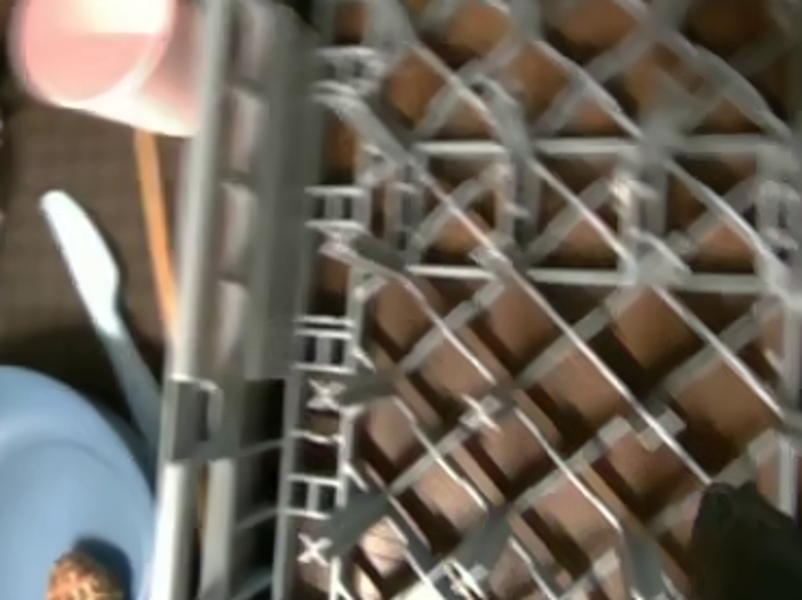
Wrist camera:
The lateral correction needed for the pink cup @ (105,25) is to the left.
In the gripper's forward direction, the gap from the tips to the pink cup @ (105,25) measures 11.0 inches.
